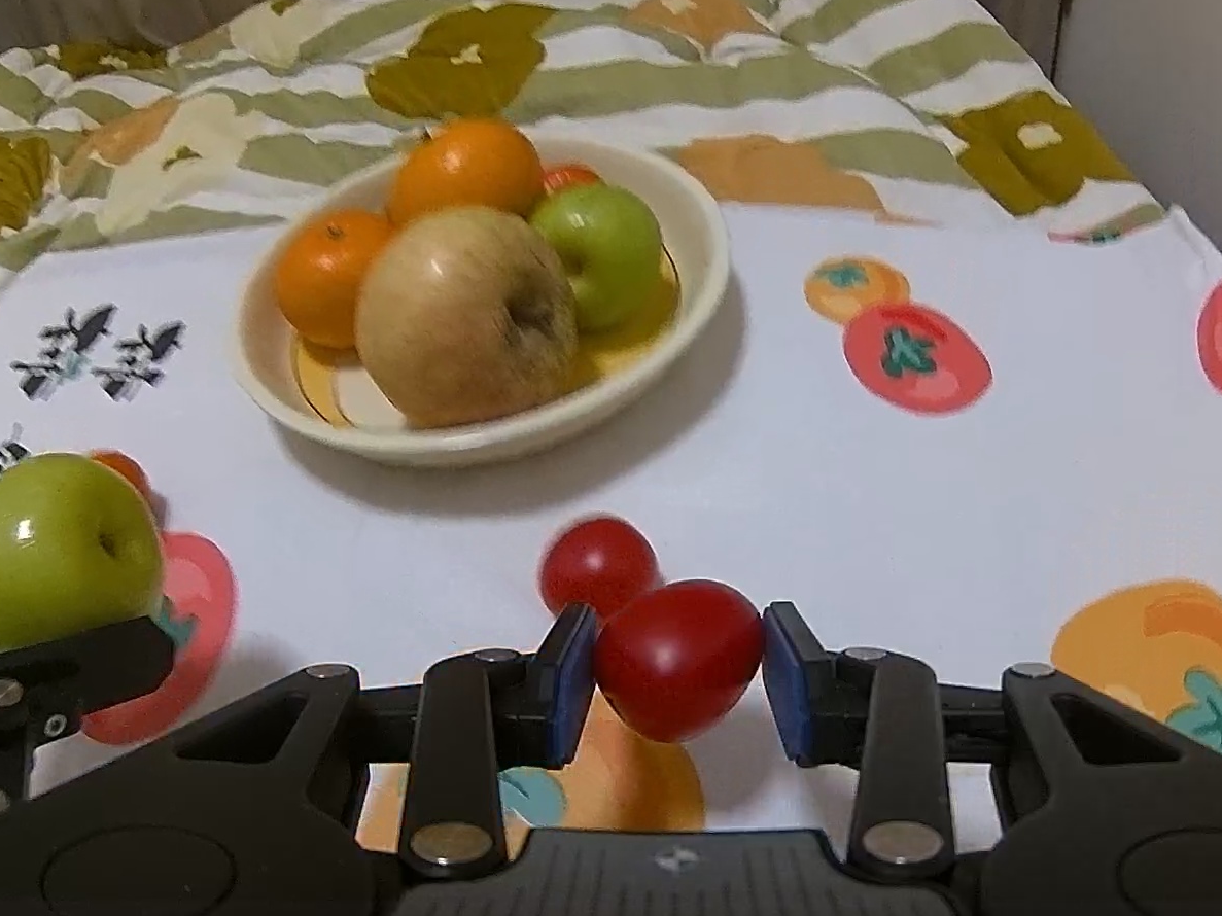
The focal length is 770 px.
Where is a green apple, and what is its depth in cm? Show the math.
Pixel: (601, 254)
Endpoints: (575, 186), (638, 312)
Apparent size = √((638 − 575)² + (312 − 186)²) = 141 px
Real size ≈ 5.1 cm
Distance = focal length × real size ÷ apparent size = 770 × 5.1 ÷ 141 = 27.9 cm
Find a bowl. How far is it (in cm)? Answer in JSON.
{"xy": [699, 218], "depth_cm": 29.4}
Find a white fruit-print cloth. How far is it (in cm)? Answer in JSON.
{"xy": [869, 476], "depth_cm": 24.8}
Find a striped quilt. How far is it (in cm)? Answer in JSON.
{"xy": [560, 54], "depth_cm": 78.1}
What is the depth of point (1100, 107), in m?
1.023
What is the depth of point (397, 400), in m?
0.222
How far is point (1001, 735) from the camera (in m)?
0.085
